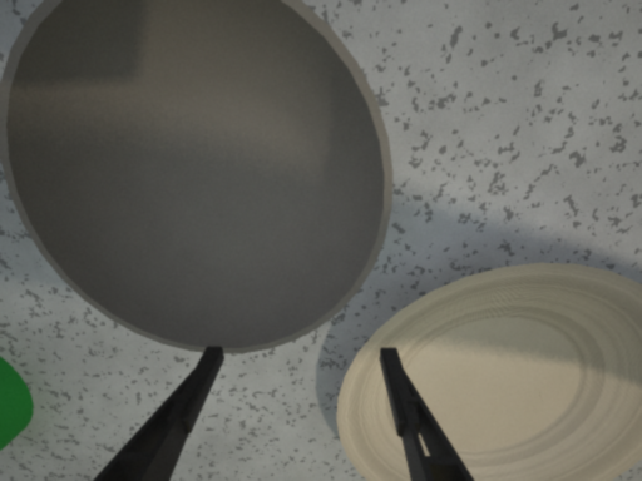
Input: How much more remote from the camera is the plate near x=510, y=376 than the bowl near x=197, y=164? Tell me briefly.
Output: Something like 3.8 centimetres.
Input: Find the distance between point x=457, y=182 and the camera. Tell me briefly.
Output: About 13.2 centimetres from the camera.
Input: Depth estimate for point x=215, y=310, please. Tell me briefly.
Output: 12.9 centimetres or so.
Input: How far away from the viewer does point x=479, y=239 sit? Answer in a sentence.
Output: The camera is 14.1 centimetres from point x=479, y=239.
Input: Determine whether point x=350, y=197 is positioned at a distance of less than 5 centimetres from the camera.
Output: no
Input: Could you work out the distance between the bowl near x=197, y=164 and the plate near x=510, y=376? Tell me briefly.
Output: ~21.9 centimetres
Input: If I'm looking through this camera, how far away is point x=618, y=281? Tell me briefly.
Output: Roughly 12.5 centimetres.
